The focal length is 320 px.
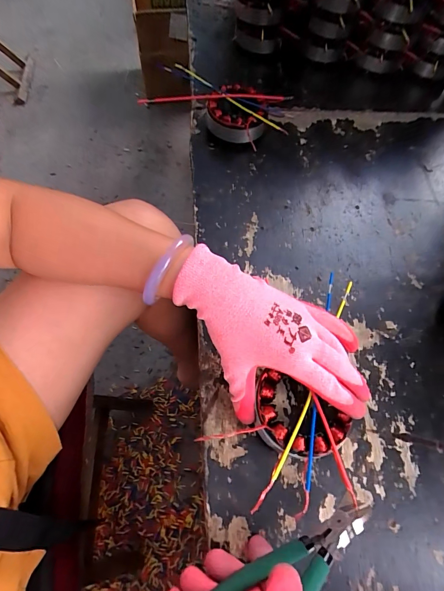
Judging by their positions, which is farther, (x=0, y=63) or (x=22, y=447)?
(x=0, y=63)

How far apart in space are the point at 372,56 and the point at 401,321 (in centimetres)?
45.7

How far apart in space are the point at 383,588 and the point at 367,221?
37.8cm

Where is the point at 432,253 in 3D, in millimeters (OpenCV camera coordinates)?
(271, -53, 416)

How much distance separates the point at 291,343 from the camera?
252mm

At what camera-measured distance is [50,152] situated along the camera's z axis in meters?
1.297

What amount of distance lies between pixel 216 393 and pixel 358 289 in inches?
8.19

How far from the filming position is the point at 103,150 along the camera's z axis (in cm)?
126.4

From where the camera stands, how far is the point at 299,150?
0.469 metres

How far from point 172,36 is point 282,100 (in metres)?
1.206

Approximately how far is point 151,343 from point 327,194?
25.50 inches

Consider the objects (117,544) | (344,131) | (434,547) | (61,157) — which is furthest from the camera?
(61,157)

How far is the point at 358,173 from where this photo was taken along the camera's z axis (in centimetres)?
46.0

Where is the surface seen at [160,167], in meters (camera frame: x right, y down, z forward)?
(-0.245, -0.511, 1.289)

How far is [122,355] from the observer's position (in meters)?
0.896

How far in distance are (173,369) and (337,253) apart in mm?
615

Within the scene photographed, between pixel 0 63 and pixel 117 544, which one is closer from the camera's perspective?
pixel 117 544

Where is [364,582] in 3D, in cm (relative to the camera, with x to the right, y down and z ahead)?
(11.5, 23.2, 26.2)

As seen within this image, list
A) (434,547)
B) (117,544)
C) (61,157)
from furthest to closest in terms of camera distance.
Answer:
1. (61,157)
2. (117,544)
3. (434,547)

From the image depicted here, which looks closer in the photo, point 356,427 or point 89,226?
point 89,226

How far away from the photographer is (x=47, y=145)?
130.6 centimetres

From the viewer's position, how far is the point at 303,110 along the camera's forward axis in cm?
51.2

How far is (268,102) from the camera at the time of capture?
0.472 meters
